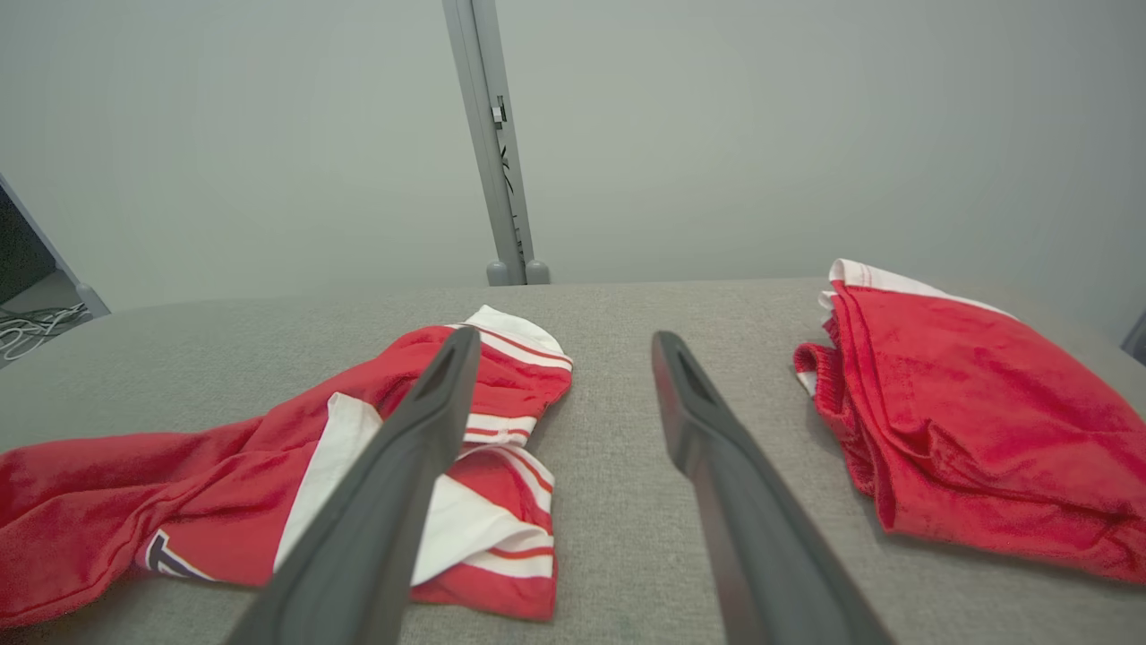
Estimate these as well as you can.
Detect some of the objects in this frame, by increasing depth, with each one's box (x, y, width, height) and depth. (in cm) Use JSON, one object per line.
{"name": "folded red cloth", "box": [794, 260, 352, 323], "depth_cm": 20.0}
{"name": "red and white shirt", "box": [0, 306, 572, 322], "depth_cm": 21.5}

